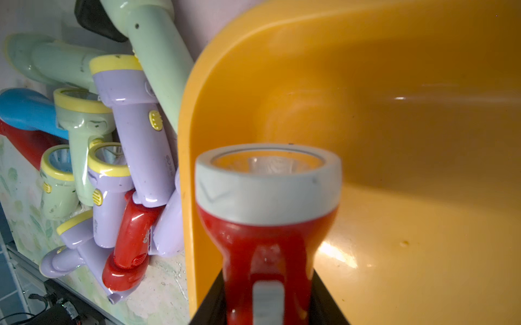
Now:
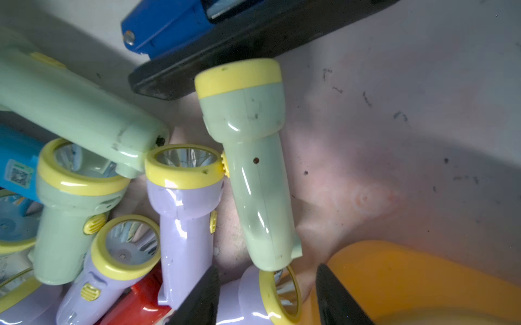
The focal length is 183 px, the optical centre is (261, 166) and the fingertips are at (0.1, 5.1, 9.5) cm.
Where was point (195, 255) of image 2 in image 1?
[140, 142]
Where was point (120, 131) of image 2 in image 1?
[82, 58]
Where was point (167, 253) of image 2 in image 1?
[122, 142]
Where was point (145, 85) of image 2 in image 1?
[83, 16]
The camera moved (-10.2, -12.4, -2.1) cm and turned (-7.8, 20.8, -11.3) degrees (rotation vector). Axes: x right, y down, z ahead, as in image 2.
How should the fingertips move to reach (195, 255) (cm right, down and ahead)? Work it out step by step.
Match in image 1: (140, 142)
Lens distortion: small
With the camera's turn undone = (140, 142) rotated by (7.8, -20.8, 11.3) degrees = (12, 56)
Shift in y = 56 - 255 = -199 px
Pixels from centre = 56 - 166 = -110 px
Depth = (focal length * move down - pixels from centre * move ahead) / shift = (183 * (-12.4) - (-110) * (-2.1)) / (-199) = (-2269.2 - 231) / (-199) = -2500.2 / (-199) = 12.6 cm
Right of the camera ≈ -4.5 cm
Down from the camera ≈ 5.7 cm
From the fingertips = (right, down, depth) - fingertips = (-4.5, 5.7, 12.6) - (0.1, 5.1, 9.5) = (-4.6, 0.6, 3.1) cm
Would the fingertips close on that exact spot? no
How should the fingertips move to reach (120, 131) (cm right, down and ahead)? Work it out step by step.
Match in image 1: (82, 58)
Lens distortion: small
With the camera's turn undone = (82, 58) rotated by (7.8, -20.8, 11.3) degrees = (-135, -157)
Shift in y = -157 - 131 = -288 px
Pixels from centre = -157 - 166 = -323 px
Depth = (focal length * move down - pixels from centre * move ahead) / shift = (183 * (-12.4) - (-323) * (-2.1)) / (-288) = (-2269.2 - 678.3) / (-288) = -2947.5 / (-288) = 10.2 cm
Right of the camera ≈ -7.9 cm
Down from the camera ≈ -1.8 cm
From the fingertips = (right, down, depth) - fingertips = (-7.9, -1.8, 10.2) - (0.1, 5.1, 9.5) = (-8.0, -6.9, 0.7) cm
Would the fingertips close on that exact spot? no
